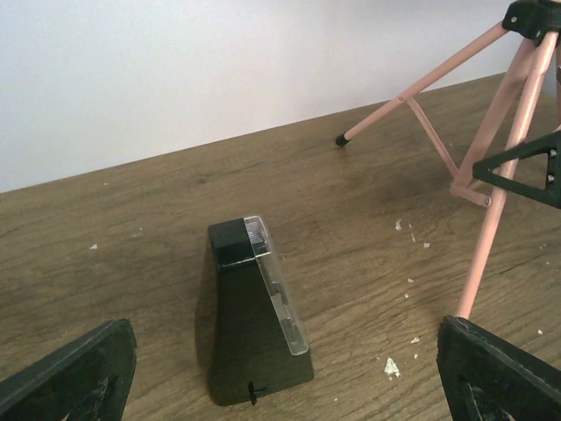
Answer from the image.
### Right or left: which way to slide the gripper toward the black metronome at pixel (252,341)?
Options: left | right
left

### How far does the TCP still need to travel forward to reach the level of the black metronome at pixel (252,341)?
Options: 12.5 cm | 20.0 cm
12.5 cm

